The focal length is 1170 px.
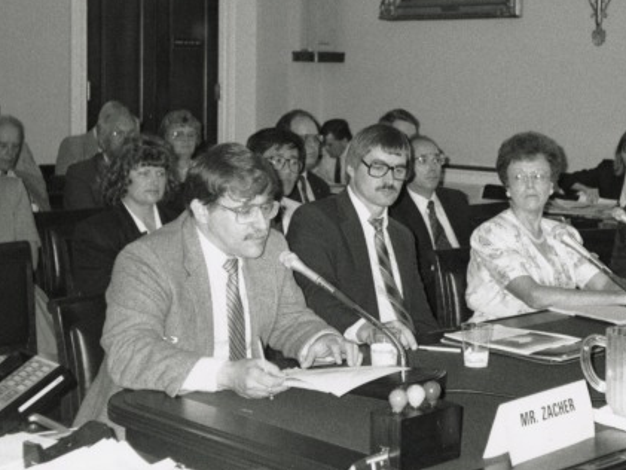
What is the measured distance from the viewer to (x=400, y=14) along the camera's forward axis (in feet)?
27.8

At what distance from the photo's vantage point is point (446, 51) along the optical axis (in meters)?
8.28

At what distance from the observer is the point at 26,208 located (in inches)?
179

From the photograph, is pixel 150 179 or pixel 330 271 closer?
pixel 330 271

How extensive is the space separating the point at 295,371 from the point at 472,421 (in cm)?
44

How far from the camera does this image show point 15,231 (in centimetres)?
452

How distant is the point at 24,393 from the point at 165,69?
651cm

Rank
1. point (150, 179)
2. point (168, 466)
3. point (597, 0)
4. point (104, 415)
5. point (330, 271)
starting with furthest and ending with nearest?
1. point (597, 0)
2. point (150, 179)
3. point (330, 271)
4. point (104, 415)
5. point (168, 466)

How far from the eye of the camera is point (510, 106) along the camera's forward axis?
312 inches

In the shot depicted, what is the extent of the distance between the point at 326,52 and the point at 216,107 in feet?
3.09

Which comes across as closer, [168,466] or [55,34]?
[168,466]

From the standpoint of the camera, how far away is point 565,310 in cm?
317

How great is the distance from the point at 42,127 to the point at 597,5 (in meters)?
3.66

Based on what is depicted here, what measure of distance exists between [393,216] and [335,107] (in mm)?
4324

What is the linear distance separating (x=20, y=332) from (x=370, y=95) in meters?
5.76

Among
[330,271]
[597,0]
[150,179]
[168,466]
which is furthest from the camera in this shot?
[597,0]

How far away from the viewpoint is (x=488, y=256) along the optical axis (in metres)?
3.41

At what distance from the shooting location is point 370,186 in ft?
10.9

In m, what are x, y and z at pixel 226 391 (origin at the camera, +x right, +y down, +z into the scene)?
(-0.16, 0.30, 2.27)

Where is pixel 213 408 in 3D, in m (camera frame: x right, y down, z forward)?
(-0.18, 0.32, 2.17)

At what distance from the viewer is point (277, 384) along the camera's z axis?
2199mm

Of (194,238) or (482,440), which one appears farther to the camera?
(194,238)

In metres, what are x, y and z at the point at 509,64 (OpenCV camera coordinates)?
(1.34, -1.17, 7.90)
